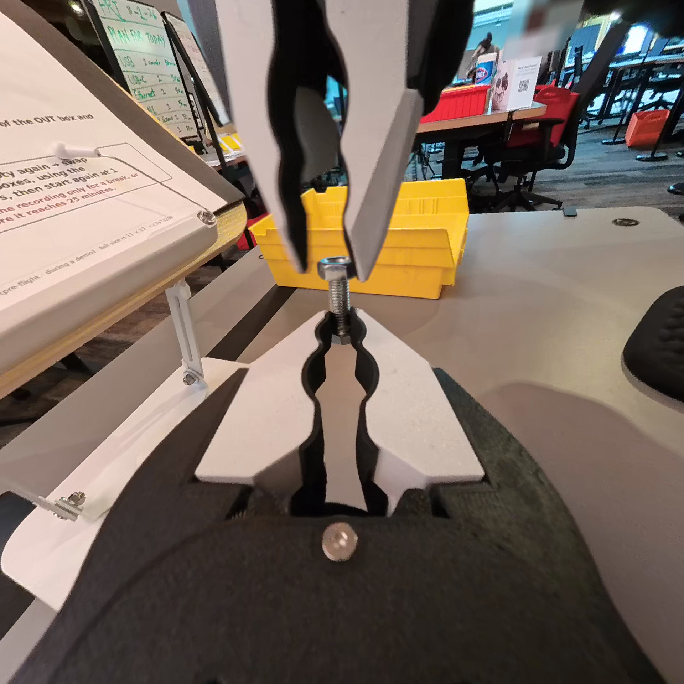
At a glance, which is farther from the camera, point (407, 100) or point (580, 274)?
point (580, 274)

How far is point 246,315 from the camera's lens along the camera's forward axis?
43.5 centimetres

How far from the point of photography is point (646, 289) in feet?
1.14

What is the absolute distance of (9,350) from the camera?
120mm

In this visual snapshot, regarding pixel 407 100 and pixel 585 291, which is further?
pixel 585 291

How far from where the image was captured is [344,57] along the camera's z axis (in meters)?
0.09

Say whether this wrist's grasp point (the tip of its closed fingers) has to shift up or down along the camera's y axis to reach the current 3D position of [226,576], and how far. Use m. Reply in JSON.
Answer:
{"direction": "down", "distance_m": 0.052}

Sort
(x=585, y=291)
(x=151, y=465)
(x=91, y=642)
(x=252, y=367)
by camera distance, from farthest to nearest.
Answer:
(x=585, y=291)
(x=252, y=367)
(x=151, y=465)
(x=91, y=642)

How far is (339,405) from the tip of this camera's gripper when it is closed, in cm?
15.3

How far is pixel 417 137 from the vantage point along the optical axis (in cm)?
148.8

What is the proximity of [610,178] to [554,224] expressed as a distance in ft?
11.12

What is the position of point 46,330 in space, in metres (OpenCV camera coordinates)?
(-0.134, -0.005, 0.130)

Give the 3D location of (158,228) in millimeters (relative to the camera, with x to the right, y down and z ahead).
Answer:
(-122, -75, 190)

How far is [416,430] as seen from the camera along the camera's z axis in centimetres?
7.3

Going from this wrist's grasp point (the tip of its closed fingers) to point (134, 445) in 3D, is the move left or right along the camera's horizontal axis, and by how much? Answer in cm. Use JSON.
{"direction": "left", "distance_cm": 19.8}

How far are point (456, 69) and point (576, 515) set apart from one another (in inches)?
9.90

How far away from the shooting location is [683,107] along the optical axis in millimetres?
2950

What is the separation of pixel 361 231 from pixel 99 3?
1230 millimetres

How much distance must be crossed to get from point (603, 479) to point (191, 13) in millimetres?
335

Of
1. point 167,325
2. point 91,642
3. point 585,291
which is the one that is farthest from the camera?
point 167,325

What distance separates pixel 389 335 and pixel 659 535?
0.724 feet

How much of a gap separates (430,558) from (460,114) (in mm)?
1830

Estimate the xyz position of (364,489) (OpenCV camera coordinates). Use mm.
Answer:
(17, 111, 217)

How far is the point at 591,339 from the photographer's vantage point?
300mm

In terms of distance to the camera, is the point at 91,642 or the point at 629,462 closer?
the point at 91,642

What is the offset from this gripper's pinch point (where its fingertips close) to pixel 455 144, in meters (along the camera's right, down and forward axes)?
(0.577, -0.989, 1.307)

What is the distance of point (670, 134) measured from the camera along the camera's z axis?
316.6 centimetres
